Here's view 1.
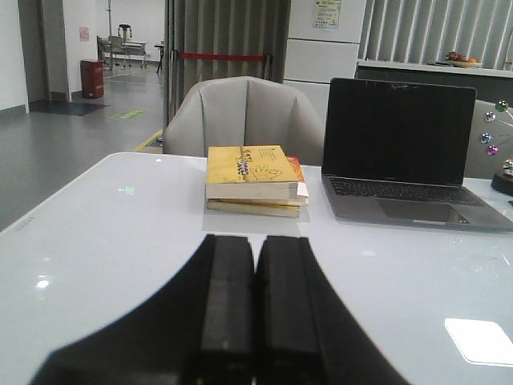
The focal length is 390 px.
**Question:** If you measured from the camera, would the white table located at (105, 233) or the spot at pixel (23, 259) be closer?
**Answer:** the spot at pixel (23, 259)

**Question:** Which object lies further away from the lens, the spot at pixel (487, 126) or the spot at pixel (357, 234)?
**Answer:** the spot at pixel (487, 126)

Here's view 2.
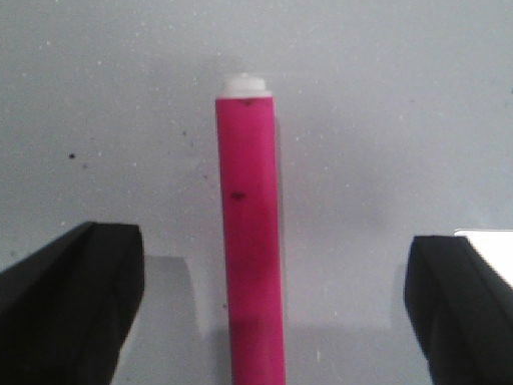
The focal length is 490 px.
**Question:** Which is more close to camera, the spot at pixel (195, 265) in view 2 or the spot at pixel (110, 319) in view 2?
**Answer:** the spot at pixel (110, 319) in view 2

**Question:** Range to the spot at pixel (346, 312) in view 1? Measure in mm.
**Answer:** 81 millimeters

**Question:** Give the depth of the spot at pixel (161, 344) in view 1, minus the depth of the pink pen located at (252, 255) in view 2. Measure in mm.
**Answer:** -74 millimeters

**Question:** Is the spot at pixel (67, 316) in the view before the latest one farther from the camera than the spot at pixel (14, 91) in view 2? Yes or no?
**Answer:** yes

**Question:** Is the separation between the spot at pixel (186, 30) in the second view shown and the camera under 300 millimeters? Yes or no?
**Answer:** yes

